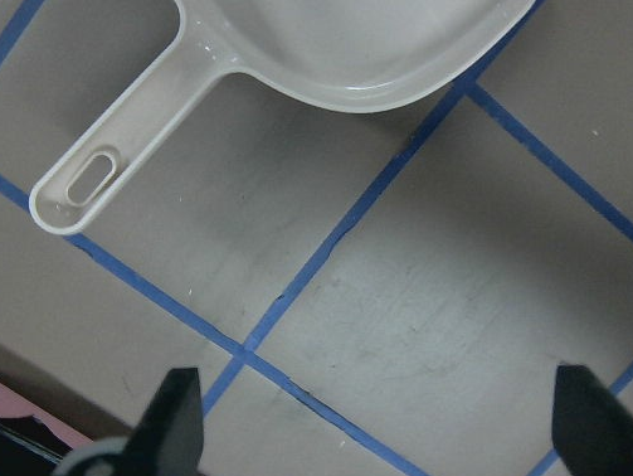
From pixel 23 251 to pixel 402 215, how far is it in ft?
0.83

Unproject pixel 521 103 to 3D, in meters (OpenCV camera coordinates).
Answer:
(0.135, -0.088, 0.382)

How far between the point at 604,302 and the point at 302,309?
0.714 ft

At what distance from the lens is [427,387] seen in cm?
43.0

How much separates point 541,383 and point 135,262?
0.999 ft

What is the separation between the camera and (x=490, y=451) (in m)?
0.45

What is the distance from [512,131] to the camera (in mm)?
387

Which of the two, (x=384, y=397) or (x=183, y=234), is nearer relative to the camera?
(x=183, y=234)

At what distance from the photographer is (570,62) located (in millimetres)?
377

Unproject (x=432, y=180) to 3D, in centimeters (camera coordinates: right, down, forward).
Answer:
(7.8, -3.8, 39.3)

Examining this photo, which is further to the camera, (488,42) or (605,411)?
(488,42)

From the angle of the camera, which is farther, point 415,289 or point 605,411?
point 415,289

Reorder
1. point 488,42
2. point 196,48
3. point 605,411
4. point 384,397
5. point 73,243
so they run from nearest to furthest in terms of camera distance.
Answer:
point 605,411, point 196,48, point 488,42, point 73,243, point 384,397

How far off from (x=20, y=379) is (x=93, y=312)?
7.2 centimetres

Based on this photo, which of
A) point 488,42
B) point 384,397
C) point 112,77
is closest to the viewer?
point 488,42

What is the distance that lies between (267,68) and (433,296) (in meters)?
0.19

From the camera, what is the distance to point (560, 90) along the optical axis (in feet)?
1.25

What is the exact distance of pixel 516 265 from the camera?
16.12 inches

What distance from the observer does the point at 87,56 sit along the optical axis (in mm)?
366

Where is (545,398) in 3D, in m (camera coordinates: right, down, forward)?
(0.171, 0.120, 0.436)

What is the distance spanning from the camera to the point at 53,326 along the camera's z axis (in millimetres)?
408

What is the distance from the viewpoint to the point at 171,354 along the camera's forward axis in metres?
0.42

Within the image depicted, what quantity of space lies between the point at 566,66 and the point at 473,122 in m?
0.07
